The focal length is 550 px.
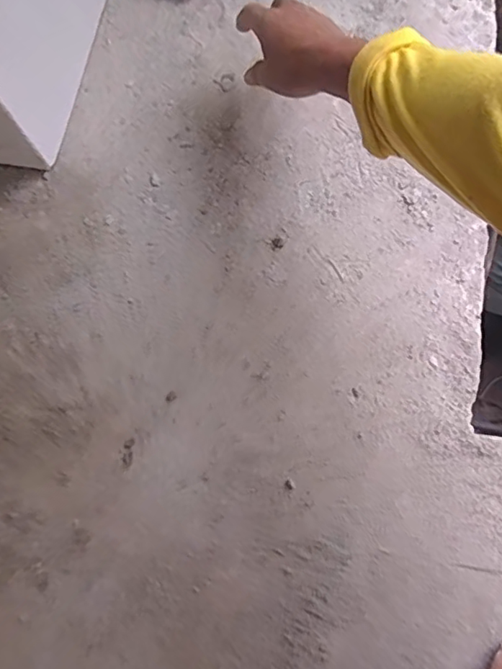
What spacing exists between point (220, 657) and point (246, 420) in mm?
205

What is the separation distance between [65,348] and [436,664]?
1.490ft

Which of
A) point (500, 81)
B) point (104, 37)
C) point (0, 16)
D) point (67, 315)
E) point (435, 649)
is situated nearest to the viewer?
point (500, 81)

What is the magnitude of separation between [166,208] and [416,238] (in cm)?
27.3

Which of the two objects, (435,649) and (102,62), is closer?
(435,649)

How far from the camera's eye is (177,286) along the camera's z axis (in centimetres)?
57.5

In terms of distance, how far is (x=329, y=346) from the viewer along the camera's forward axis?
0.56 metres

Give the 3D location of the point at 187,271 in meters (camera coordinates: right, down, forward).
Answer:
(-0.066, -0.068, 0.579)

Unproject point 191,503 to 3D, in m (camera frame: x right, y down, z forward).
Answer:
(-0.056, 0.160, 0.547)

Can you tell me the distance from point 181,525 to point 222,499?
0.04 m

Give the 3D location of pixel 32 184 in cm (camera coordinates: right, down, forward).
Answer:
(-23.6, -16.3, 59.9)

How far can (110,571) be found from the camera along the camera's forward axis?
53.8 centimetres

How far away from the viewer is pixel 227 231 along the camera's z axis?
58.7 cm

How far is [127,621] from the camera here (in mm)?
525

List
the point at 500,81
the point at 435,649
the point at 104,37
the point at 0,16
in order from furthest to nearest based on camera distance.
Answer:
the point at 104,37 → the point at 435,649 → the point at 0,16 → the point at 500,81

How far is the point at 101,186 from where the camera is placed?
59.9 cm

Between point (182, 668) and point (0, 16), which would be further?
point (182, 668)

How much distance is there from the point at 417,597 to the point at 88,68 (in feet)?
2.15

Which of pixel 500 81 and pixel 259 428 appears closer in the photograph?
pixel 500 81

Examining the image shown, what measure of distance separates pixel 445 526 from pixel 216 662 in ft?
0.78

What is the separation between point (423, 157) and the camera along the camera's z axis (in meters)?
0.34

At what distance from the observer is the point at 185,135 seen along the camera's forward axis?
0.61 meters

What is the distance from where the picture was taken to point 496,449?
1.743 ft
